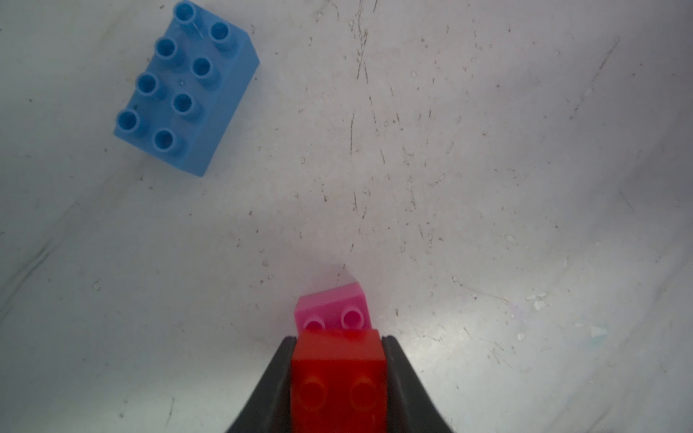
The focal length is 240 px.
1. Compare the depth of the spot at pixel (490, 67) and the spot at pixel (170, 71); which is closer to the camera?
1. the spot at pixel (170, 71)
2. the spot at pixel (490, 67)
1
2. Between the spot at pixel (174, 143) and the spot at pixel (576, 244), which is nearer the lens?
1. the spot at pixel (576, 244)
2. the spot at pixel (174, 143)
2
3. Estimate how far the spot at pixel (286, 202) lies from the spot at pixel (576, 244) in the physical scene.
1. 0.155 meters
2. 0.079 meters
3. 0.040 meters
1
4. how far away is the spot at pixel (286, 202) from the camera in this shot
1. 0.056 meters
2. 0.122 meters
3. 0.025 meters
4. 0.011 meters
2
5. Can you tell how far the spot at pixel (576, 388) is from the camera?
1. 0.064 meters
2. 0.017 meters
3. 0.127 meters
4. 0.033 meters
3
6. Report the depth value at the spot at pixel (79, 389).
1. 0.114 meters
2. 0.015 meters
3. 0.058 meters
4. 0.029 meters
1
